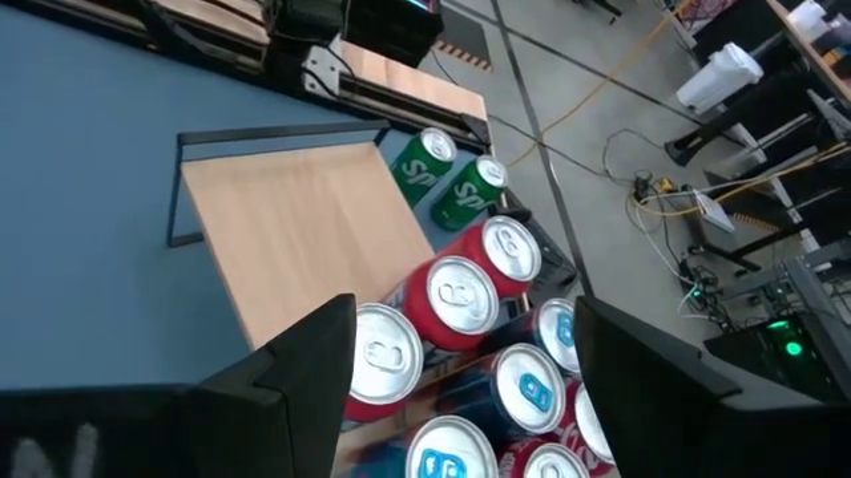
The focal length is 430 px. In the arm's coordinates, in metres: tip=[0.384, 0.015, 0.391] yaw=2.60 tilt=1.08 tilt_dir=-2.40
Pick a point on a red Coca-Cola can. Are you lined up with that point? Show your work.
Red Coca-Cola can: at (536, 458)
Going straight down, the gripper lands: below the picture
Offset right in the picture: about 0.123 m
Offset up in the picture: about -0.004 m
Picture right, in the arm's axes = (cos(yaw), sin(yaw)) = (cos(2.60), sin(2.60)) = (-0.857, 0.516)
Picture up, in the arm's axes = (-sin(yaw), cos(yaw)) = (-0.516, -0.857)
Move = offset right * picture right + offset up * picture up = 0.123 * (-0.857, 0.516) + (-0.004) * (-0.516, -0.857) = (-0.103, 0.067) m
Target = tip + move = (0.384, 0.015) + (-0.103, 0.067) = (0.281, 0.082) m
Distance to move = sqrt((-0.103)^2 + 0.067^2) = 0.123 m
Lined up (within 0.02 m)? 0.123 >= 0.02, so no
